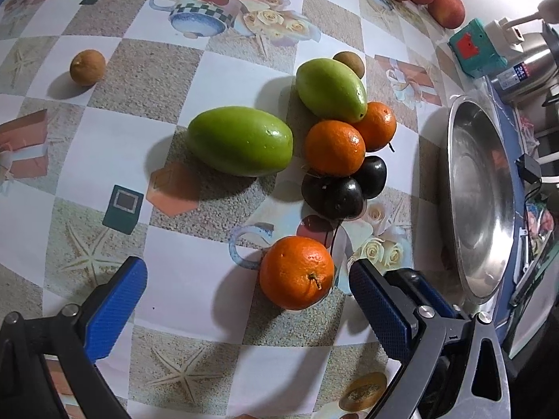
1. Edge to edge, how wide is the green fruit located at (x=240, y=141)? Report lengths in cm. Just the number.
3.6
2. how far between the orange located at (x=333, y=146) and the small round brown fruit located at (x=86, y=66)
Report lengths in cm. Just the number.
15.7
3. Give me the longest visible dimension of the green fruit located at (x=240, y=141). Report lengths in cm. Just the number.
5.6
